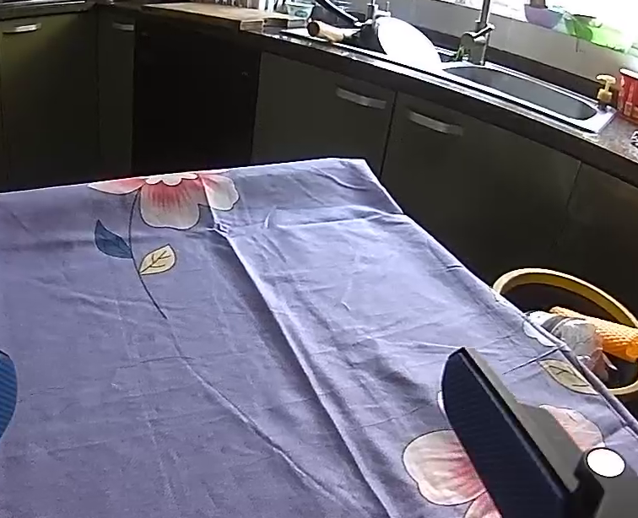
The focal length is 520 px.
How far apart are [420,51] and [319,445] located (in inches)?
44.17

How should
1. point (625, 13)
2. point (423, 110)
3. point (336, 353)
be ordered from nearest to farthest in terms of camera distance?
1. point (336, 353)
2. point (423, 110)
3. point (625, 13)

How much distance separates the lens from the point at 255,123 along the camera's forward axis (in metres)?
1.313

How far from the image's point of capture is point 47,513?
0.768 feet

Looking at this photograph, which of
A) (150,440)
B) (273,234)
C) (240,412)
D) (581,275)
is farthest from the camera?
(581,275)

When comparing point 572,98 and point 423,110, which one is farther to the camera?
point 572,98

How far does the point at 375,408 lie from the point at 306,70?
0.958 m

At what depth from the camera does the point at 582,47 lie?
3.944 ft

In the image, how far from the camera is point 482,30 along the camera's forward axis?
1.209m

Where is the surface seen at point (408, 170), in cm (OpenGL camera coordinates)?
(19.1, 18.0, -106.7)

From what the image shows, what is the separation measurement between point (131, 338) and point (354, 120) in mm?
852

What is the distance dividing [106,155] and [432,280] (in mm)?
1719

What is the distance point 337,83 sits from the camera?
1103 millimetres

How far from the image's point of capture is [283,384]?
361 mm

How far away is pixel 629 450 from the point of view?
345mm

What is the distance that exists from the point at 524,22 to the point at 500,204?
69.3 cm

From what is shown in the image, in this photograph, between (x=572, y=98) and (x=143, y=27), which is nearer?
(x=572, y=98)

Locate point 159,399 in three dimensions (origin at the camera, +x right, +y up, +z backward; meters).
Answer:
(-0.103, -0.095, -0.326)

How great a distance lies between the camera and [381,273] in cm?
50.5

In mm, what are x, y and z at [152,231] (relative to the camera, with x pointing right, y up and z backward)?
(-164, 26, -495)

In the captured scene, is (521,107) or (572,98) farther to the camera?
(572,98)

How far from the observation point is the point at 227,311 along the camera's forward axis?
0.417 meters

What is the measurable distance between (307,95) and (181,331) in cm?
89.7
